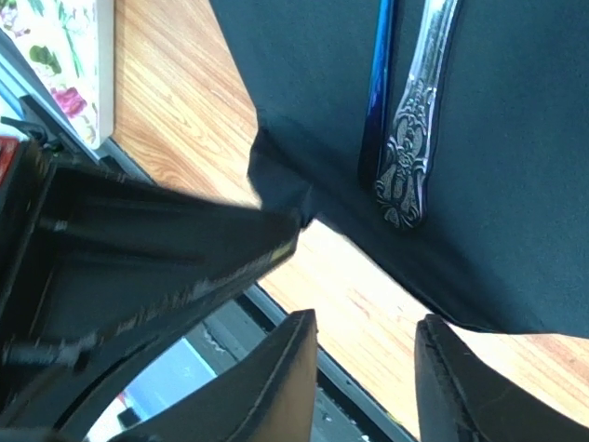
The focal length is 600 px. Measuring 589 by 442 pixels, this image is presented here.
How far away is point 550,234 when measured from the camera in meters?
0.19

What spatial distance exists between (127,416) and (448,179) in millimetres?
821

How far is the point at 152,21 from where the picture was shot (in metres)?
0.35

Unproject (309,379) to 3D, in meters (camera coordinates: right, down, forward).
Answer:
(0.003, 0.031, 0.117)

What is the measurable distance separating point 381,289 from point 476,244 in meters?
0.07

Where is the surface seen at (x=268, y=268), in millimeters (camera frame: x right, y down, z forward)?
(-8, 17, 209)

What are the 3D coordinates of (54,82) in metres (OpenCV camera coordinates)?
(-0.188, -0.109, 0.507)

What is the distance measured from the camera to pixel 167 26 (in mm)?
340

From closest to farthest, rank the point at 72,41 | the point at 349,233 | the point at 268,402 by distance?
1. the point at 268,402
2. the point at 349,233
3. the point at 72,41

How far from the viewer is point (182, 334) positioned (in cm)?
20.1

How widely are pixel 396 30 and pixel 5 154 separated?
0.424 ft

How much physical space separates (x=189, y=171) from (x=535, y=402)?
0.34 metres

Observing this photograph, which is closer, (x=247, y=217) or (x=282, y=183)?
(x=247, y=217)

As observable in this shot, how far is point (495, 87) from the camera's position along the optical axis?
0.18 m

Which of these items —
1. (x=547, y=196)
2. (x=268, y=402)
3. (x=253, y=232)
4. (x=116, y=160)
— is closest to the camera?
(x=268, y=402)

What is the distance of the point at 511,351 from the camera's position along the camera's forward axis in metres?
0.23

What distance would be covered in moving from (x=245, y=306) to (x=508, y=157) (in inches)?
10.54

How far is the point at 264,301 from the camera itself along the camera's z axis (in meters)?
0.40

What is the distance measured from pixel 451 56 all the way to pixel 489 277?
8.2 centimetres

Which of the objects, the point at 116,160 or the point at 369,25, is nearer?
the point at 369,25

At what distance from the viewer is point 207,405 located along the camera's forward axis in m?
0.09

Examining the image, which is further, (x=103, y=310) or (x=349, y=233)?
(x=349, y=233)

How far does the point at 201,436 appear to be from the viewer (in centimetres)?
7.3
